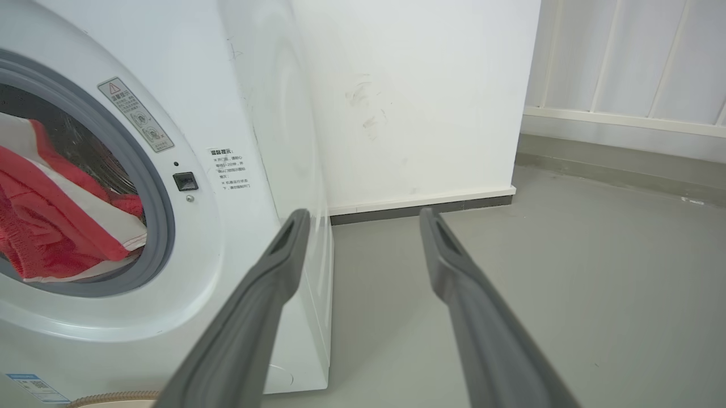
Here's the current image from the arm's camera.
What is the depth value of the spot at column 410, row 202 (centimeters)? About 102.2 centimeters.
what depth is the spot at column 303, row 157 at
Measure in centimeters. About 56.3 centimeters.
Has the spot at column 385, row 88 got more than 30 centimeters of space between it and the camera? Yep.
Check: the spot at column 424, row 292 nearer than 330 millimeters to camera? Nope.
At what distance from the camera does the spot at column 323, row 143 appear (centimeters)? About 92.7 centimeters.
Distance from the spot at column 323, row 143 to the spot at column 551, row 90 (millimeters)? About 1150 millimeters.
